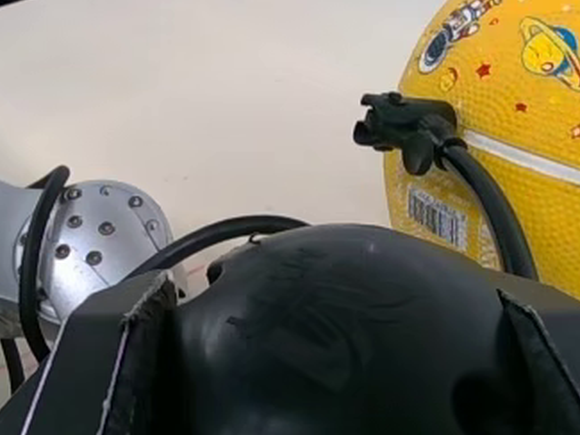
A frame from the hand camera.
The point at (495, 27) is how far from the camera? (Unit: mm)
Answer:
232 millimetres.
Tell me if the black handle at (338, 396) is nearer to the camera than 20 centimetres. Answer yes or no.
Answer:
Yes.
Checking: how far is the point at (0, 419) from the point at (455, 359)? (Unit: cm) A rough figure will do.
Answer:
5 centimetres.
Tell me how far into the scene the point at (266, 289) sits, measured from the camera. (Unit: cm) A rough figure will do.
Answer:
8 centimetres.
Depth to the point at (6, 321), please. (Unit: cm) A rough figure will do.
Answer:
25 centimetres.
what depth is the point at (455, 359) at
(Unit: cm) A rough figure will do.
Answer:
7 centimetres.
